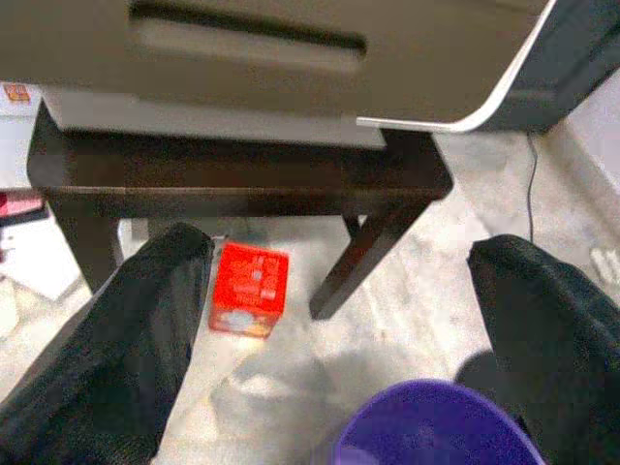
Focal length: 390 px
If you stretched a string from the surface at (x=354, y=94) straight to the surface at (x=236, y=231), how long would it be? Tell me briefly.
Roughly 581 mm in a straight line.

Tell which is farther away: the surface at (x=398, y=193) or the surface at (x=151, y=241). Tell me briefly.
That's the surface at (x=398, y=193).

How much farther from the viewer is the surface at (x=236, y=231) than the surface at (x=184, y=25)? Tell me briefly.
Something like 599 mm.

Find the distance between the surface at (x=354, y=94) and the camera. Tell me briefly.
261 mm, roughly.

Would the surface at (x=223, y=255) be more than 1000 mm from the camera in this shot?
no

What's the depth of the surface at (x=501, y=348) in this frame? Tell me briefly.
The surface at (x=501, y=348) sits about 91 mm away.

